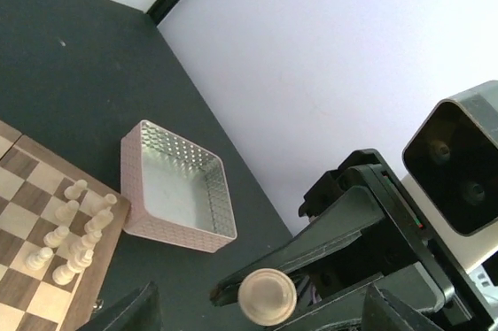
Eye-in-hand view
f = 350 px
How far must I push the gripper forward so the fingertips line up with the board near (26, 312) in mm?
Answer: 146 millimeters
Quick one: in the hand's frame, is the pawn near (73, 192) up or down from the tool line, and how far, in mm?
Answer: down 99 millimeters
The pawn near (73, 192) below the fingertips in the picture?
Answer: no
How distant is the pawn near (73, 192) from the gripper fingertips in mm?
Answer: 353 millimeters
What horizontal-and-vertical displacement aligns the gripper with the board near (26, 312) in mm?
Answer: left 206 millimeters, down 156 millimeters
